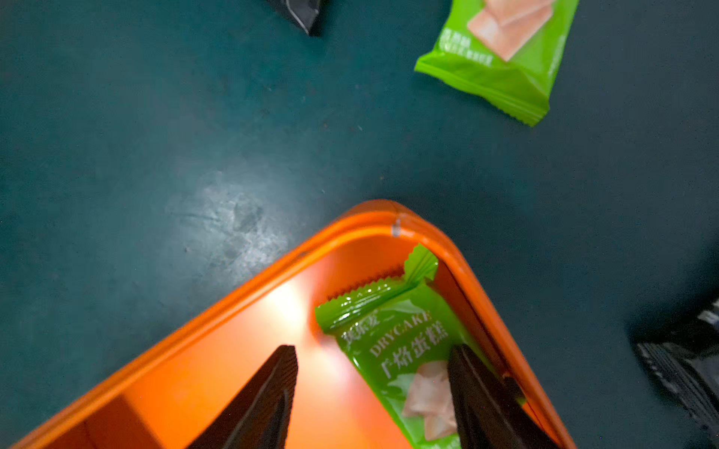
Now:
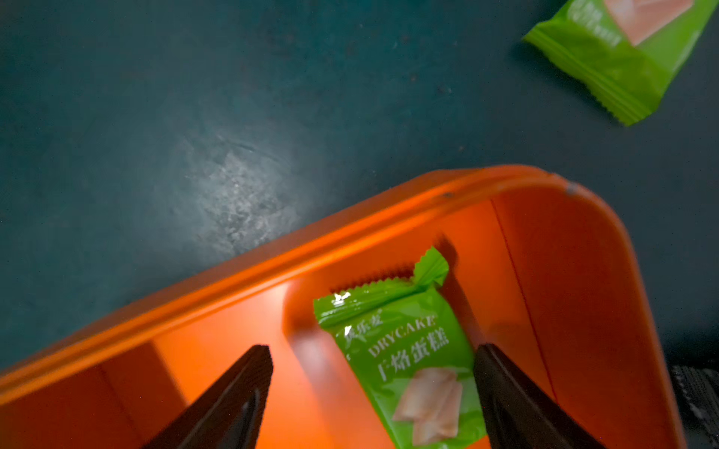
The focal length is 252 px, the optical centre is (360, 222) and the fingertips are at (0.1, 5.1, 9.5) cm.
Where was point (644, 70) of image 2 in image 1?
[525, 78]
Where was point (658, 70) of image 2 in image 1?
[536, 76]
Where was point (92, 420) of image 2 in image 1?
out of view
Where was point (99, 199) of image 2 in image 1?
[70, 286]
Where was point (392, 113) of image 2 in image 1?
[313, 160]
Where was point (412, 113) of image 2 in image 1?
[331, 156]
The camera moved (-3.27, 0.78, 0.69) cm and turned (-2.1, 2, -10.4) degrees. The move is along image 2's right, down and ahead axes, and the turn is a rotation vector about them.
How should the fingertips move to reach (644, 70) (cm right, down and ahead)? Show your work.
Match in image 1: (525, 78)
Lens distortion: small
Corrected for the turn = (525, 78) rotated by (2.1, -2, 10.4) degrees = (540, 101)
Disparity in x = 540 - 644 = -104 px
Pixels from centre = 540 - 360 = 180 px
Depth = (focal length · move right - pixels from centre · move ahead) / disparity = (252 · (-3.27) - 180 · 0.69) / (-104) = (-824.04 - 124.2) / (-104) = -948.24 / (-104) = 9.1 cm
Right of the camera ≈ 10.3 cm
Down from the camera ≈ -5.2 cm
Offset = (right, down, depth) - fingertips = (10.3, -5.2, 9.1) - (0.1, 5.1, 9.5) = (10.2, -10.3, -0.4) cm
Between the fingers? no
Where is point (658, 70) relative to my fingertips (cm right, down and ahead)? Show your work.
Match in image 1: (536, 76)
Lens distortion: small
Corrected for the turn = (536, 76) rotated by (2.1, -2, 10.4) degrees = (550, 101)
Disparity in x = 550 - 658 = -108 px
Pixels from centre = 550 - 360 = 190 px
Depth = (focal length · move right - pixels from centre · move ahead) / disparity = (252 · (-3.27) - 190 · 0.69) / (-108) = (-824.04 - 131.1) / (-108) = -955.14 / (-108) = 8.8 cm
Right of the camera ≈ 10.5 cm
Down from the camera ≈ -5.0 cm
Offset = (right, down, depth) - fingertips = (10.5, -5.0, 8.8) - (0.1, 5.1, 9.5) = (10.4, -10.1, -0.7) cm
Between the fingers? no
